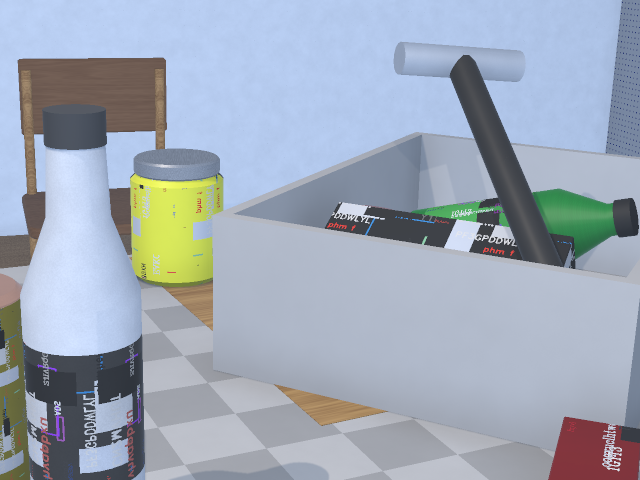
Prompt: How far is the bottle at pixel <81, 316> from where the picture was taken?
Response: 49.8 cm.

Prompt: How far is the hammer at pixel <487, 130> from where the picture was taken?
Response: 80.7 cm.

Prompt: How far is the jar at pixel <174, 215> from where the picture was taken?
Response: 92.9 cm.

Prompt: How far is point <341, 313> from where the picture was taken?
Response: 71.3 cm.

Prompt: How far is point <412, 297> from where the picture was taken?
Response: 68.6 cm.

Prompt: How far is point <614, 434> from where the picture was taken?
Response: 61.3 cm.

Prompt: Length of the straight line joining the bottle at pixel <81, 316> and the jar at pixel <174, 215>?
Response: 43.5 cm.

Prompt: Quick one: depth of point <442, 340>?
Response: 68.4 cm.

